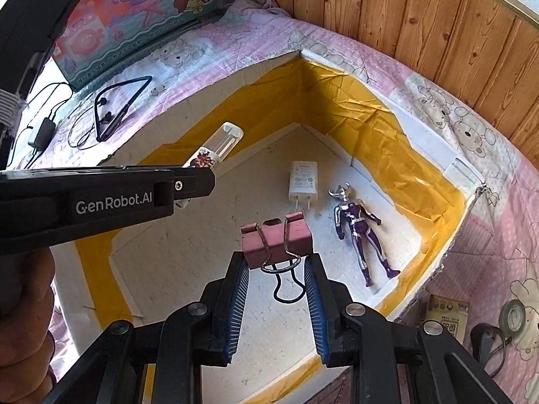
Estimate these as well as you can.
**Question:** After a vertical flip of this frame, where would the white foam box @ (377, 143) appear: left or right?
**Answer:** right

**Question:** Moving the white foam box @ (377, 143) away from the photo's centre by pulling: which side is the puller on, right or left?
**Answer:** right

